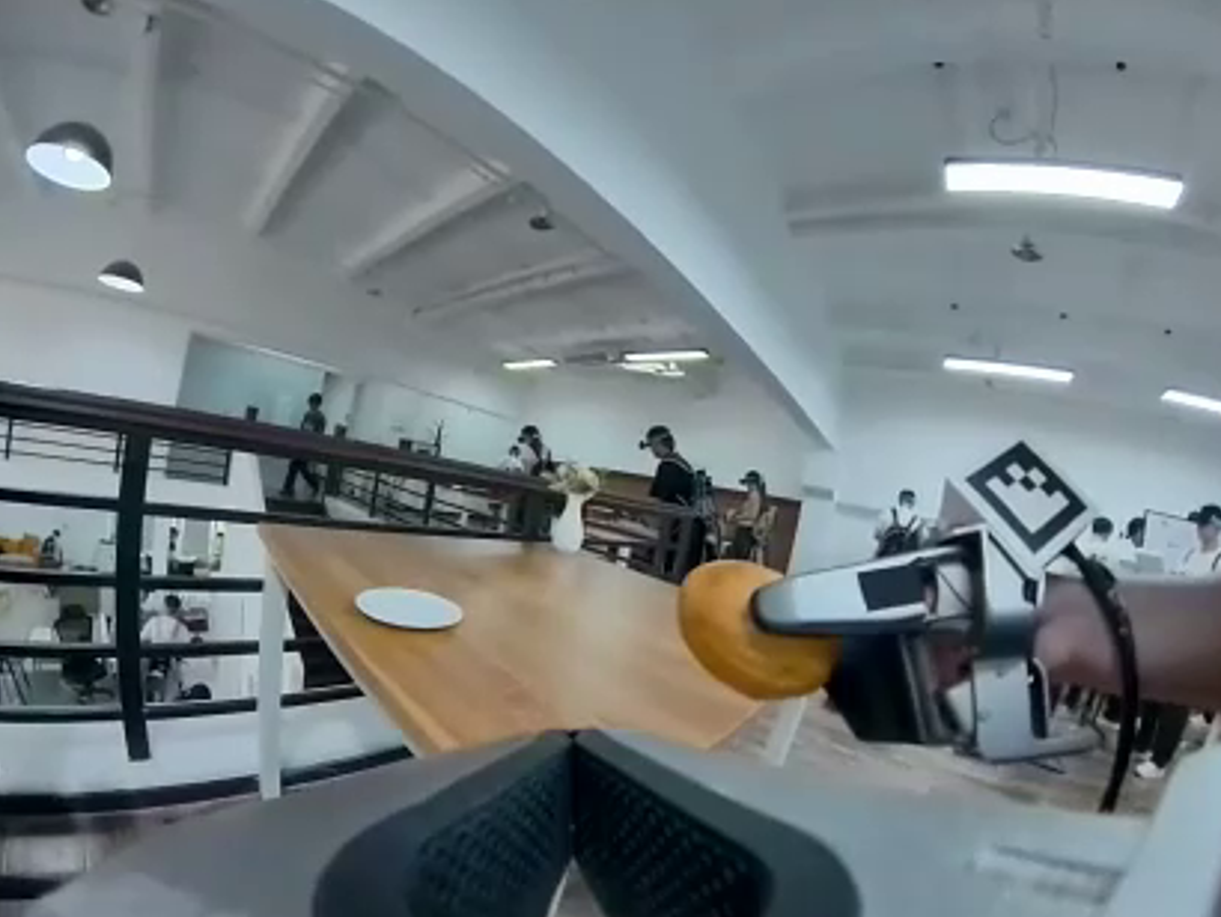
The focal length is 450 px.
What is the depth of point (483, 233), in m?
4.380
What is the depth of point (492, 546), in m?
1.342
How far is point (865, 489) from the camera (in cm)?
457.2
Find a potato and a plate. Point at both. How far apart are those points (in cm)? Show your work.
Potato: pixel (746, 626), depth: about 21.4 cm
Plate: pixel (409, 608), depth: about 63.3 cm
Difference in the image plane: about 32.3 cm
Depth difference = 63.3 - 21.4 = 41.9 cm
Straight-line distance = sqrt(difference in the image plane^2 + depth difference^2) = sqrt(32.3^2 + 41.9^2) = 52.9 cm
